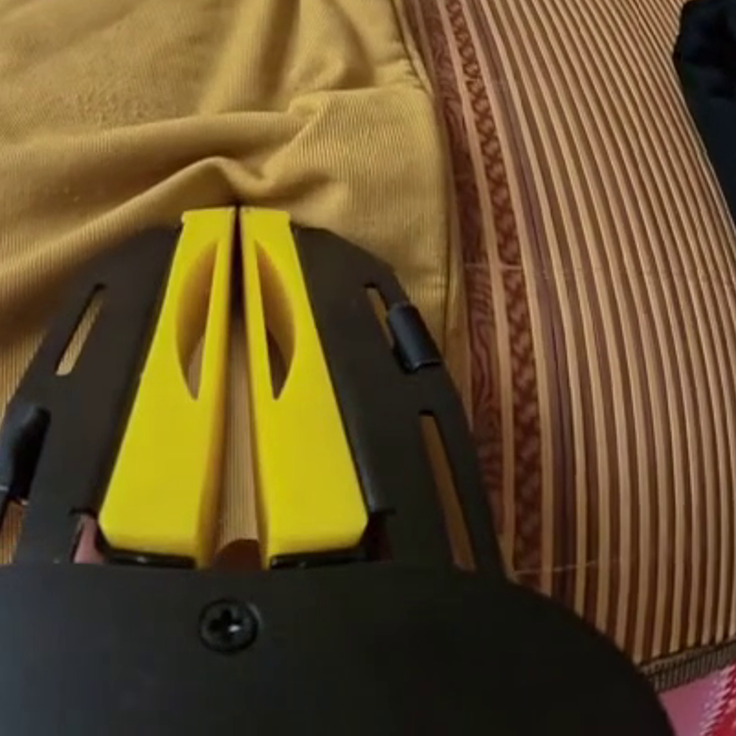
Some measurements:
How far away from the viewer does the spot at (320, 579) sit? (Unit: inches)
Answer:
Its depth is about 2 in.
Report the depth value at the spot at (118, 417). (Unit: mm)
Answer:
Maybe 71 mm.
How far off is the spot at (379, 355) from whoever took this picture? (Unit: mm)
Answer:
90 mm from the camera.
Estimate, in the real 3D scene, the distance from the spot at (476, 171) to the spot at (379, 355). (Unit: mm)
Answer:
Roughly 130 mm in a straight line.
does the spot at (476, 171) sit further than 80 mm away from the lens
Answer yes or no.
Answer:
Yes.
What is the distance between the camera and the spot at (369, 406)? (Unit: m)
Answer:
It's 0.08 m away.
